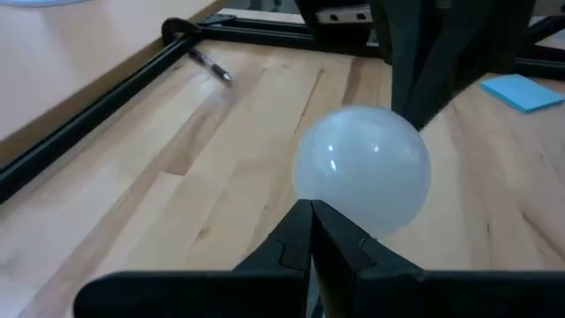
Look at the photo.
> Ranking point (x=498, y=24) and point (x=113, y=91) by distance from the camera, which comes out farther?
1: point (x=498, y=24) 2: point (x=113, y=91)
2
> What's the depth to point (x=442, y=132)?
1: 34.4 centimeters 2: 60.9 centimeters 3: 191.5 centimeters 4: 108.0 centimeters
1
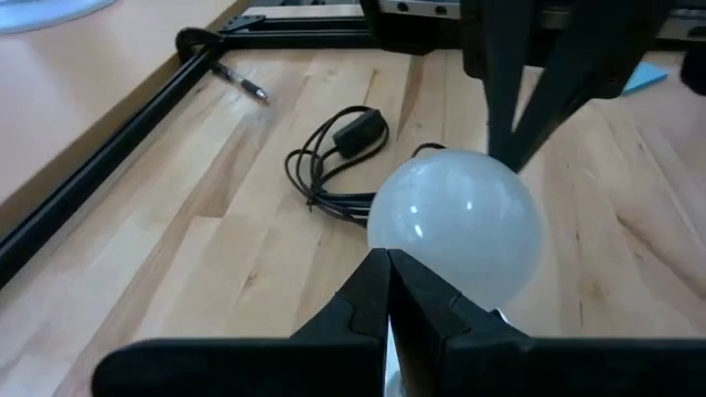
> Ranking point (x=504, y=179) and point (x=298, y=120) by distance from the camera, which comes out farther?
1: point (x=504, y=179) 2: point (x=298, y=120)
2
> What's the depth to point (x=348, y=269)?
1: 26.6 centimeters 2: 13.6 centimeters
1
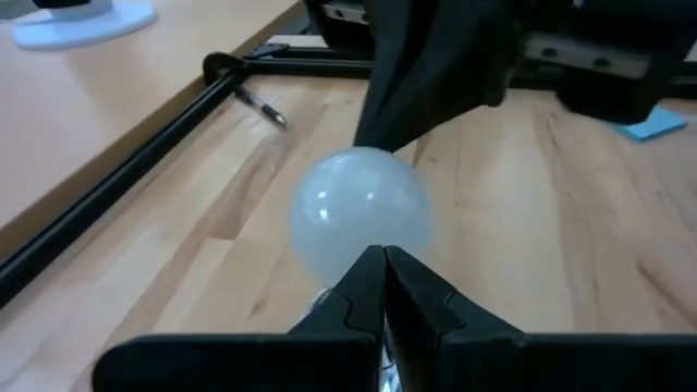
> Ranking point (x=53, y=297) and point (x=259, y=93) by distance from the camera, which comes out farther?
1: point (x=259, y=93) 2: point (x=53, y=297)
1
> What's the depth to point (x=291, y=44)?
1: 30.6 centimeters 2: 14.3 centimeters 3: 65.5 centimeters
3
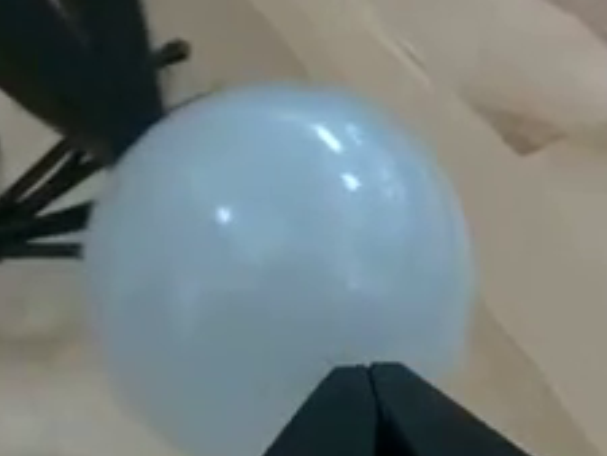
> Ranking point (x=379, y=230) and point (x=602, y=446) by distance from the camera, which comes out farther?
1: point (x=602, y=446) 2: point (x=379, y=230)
1
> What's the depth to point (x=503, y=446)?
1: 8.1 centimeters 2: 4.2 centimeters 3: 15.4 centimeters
1
